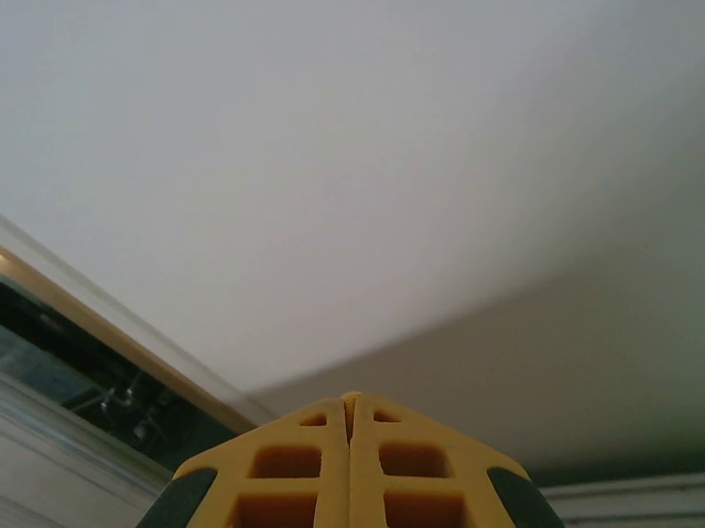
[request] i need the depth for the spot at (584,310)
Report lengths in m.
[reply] Somewhere near 0.427 m.
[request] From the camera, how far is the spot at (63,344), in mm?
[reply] About 3145 mm from the camera.
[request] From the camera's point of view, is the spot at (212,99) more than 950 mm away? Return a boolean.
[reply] false
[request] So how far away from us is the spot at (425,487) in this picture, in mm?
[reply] Roughly 60 mm.
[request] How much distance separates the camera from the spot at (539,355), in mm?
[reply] Around 484 mm.
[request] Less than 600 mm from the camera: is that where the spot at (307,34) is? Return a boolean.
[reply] true
